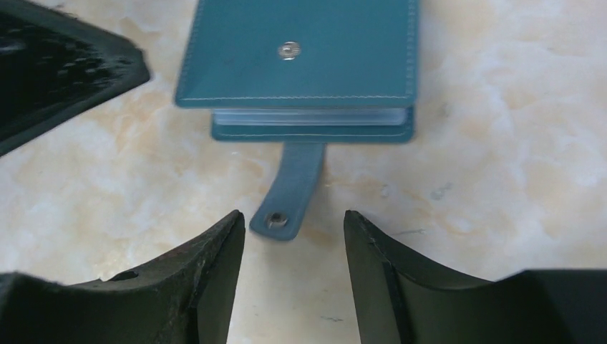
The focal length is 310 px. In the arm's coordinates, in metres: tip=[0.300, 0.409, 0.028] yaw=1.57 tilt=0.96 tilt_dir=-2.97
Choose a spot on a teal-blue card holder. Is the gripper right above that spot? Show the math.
Teal-blue card holder: pixel (300, 67)
Spot straight below the gripper: (295, 216)
Gap right in the picture ≈ 0.007 m
Gap up in the picture ≈ 0.064 m
Picture right, in the arm's axes = (cos(yaw), sin(yaw)) = (cos(1.57), sin(1.57)) = (0.001, 1.000)
Picture up, in the arm's axes = (-sin(yaw), cos(yaw)) = (-1.000, 0.001)
Move = gap right · picture right + gap up · picture up = 0.007 · (0.001, 1.000) + 0.064 · (-1.000, 0.001) = (-0.064, 0.007) m
Target = tip + move = (0.300, 0.409) + (-0.064, 0.007) = (0.236, 0.416) m
Length of the move = √((-0.064)² + 0.007²) = 0.064 m
Lined up (within 0.02 m)? 0.064 ≥ 0.02, so no
